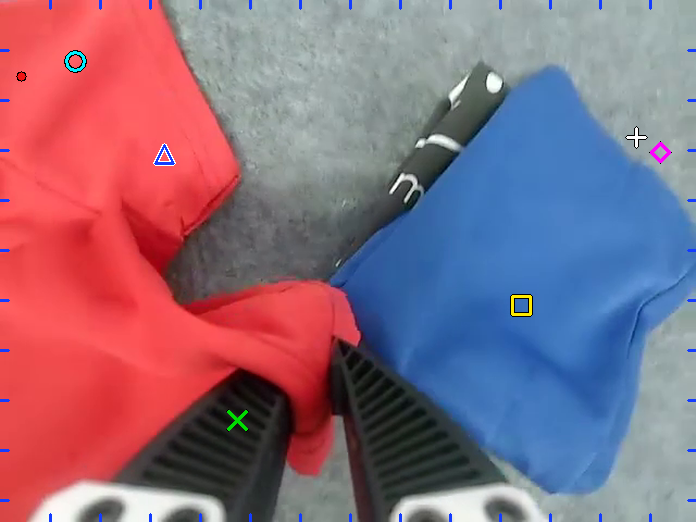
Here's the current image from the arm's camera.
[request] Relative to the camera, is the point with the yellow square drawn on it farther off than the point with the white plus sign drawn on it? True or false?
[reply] false
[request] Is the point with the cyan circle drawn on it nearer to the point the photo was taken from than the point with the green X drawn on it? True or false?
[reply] false
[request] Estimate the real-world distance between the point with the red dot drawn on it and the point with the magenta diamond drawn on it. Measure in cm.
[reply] Looks like 35.1cm.
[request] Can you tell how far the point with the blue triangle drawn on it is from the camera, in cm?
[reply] The point with the blue triangle drawn on it sits about 20.0cm away.
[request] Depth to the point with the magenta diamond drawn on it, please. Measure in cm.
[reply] Estimated at 32.1cm.
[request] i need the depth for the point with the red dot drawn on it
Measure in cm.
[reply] 18.2cm, roughly.
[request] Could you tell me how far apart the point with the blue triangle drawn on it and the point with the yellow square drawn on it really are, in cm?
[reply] The distance is about 17.2cm.
